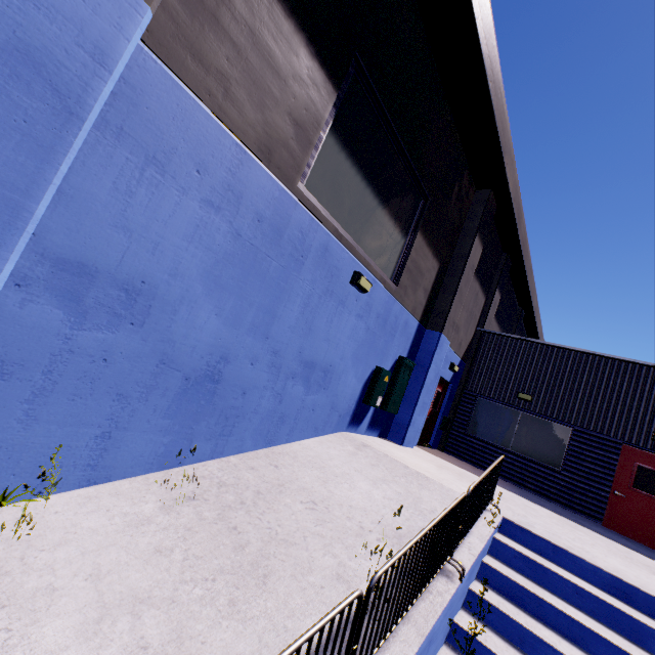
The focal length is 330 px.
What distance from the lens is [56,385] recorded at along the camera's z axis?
3408 millimetres

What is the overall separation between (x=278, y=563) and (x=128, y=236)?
3.85 metres

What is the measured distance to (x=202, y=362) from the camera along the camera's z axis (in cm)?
461

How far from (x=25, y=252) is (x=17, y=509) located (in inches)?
100

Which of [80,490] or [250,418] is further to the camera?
[250,418]

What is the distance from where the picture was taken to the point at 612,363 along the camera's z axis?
1066 centimetres

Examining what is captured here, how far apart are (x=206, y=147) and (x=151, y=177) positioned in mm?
802

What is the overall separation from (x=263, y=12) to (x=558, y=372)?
12712mm

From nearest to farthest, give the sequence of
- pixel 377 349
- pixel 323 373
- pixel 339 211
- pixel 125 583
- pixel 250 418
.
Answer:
1. pixel 125 583
2. pixel 250 418
3. pixel 339 211
4. pixel 323 373
5. pixel 377 349

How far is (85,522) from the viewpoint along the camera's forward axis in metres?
3.32

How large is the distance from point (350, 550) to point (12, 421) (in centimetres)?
381

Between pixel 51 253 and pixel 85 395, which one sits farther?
pixel 85 395

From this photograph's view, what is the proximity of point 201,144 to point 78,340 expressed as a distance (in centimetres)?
265

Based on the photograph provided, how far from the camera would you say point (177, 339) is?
4273 mm

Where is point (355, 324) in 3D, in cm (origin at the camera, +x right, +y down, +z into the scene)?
(62, -6, 724)

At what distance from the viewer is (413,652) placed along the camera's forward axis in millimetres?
2803

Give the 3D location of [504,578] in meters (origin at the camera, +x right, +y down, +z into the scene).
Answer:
(2.44, 3.47, 4.53)

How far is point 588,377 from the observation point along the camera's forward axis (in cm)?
1089

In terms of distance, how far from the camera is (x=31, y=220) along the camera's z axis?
264 centimetres

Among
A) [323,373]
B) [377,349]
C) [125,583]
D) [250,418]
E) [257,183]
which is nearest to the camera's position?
[125,583]

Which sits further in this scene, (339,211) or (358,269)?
(358,269)

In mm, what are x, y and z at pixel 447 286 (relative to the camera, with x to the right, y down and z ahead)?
(3755, -1294, 10227)

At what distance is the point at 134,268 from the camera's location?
372 centimetres
